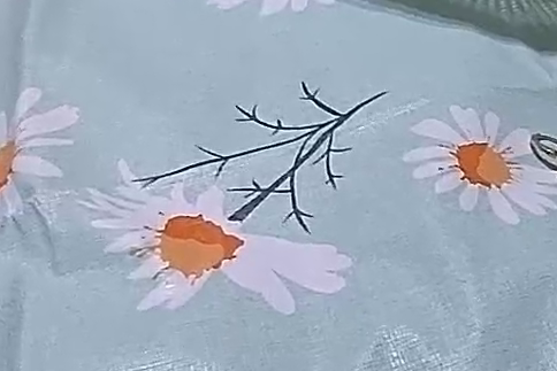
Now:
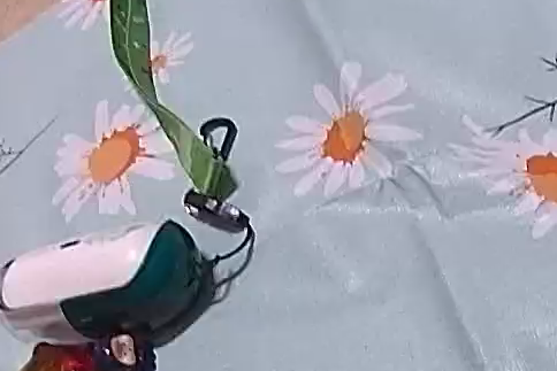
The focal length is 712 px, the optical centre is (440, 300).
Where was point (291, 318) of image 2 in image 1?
out of view
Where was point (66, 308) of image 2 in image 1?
out of view
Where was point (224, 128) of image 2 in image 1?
out of view
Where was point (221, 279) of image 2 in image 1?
out of view
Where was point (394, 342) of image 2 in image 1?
out of view
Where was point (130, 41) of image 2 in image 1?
out of view
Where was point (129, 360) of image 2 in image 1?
out of view
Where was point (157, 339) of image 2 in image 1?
out of view
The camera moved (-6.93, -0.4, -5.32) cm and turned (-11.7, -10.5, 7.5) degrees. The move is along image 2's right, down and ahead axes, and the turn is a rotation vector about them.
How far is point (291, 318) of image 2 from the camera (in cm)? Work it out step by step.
Match in image 1: out of view, so can't triangulate
Depth: about 21.3 cm
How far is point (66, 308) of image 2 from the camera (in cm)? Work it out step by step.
Match in image 1: out of view, so can't triangulate
Depth: about 21.2 cm
